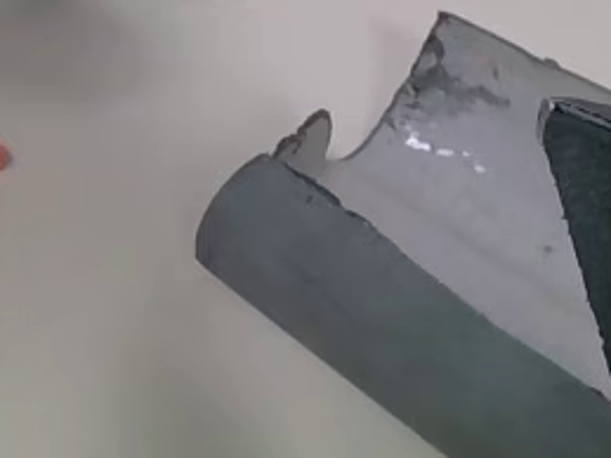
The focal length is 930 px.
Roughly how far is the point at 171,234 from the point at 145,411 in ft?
0.18

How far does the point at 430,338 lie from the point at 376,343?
0.01 metres

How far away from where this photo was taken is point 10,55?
0.29 metres

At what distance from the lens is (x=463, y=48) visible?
28.5 cm

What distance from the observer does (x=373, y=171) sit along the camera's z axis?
0.28 m

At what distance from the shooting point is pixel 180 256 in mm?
245

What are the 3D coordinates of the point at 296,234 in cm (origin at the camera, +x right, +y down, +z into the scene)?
(-0.2, 0.1, 21.8)

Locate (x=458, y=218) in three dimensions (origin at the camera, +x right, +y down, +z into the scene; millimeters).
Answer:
(42, -4, 277)

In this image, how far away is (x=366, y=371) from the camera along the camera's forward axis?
0.728 feet

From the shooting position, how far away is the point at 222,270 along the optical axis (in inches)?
9.24

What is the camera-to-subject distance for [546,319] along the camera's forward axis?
25.6 centimetres

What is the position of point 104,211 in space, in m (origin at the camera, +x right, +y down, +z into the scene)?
(-0.054, -0.004, 0.250)

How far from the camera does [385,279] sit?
0.689 ft

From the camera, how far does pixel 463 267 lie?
261 mm
